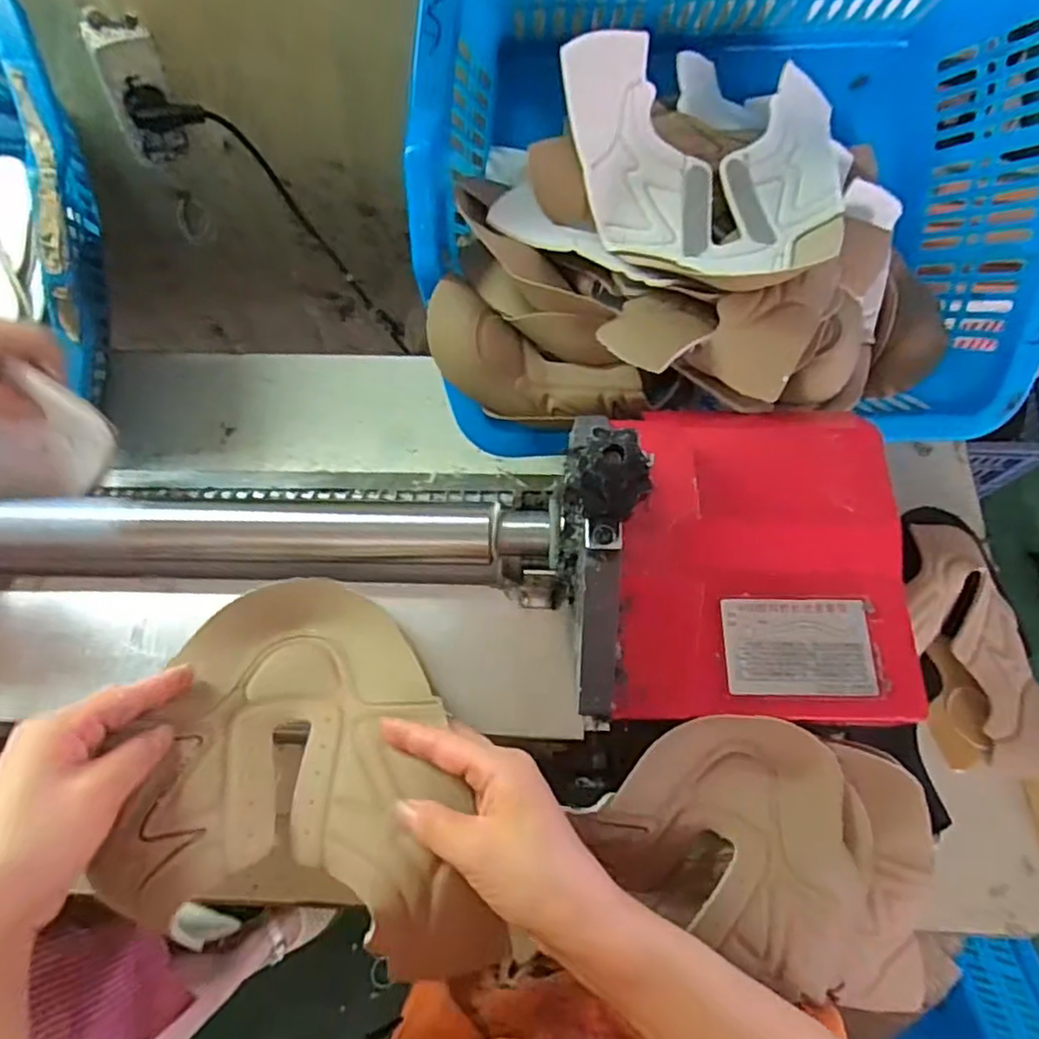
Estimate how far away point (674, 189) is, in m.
0.47
